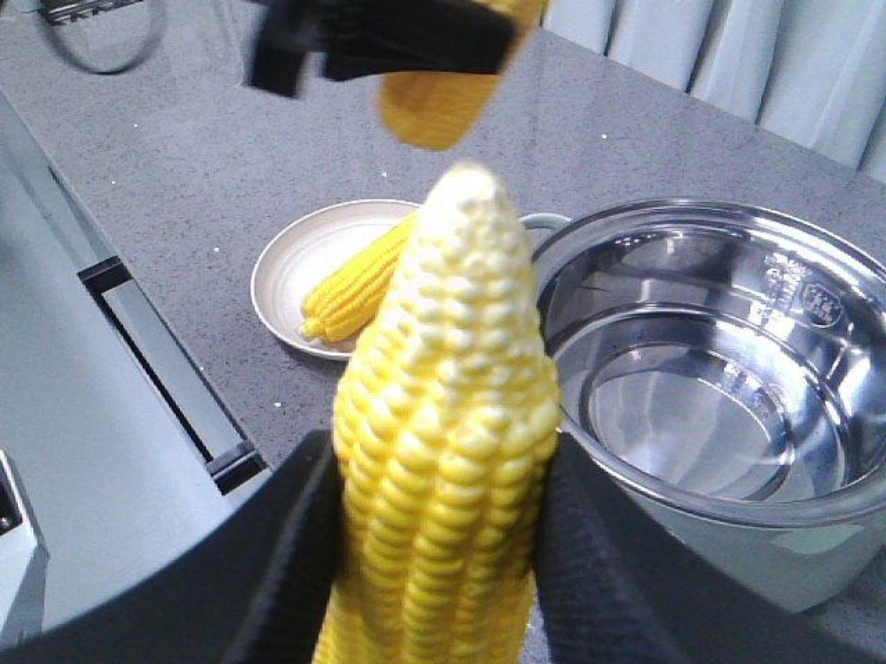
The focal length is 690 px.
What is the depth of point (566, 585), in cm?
9.7
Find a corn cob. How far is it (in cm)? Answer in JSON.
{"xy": [447, 407], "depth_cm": 9.6}
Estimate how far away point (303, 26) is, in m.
0.263
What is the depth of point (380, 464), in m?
0.099
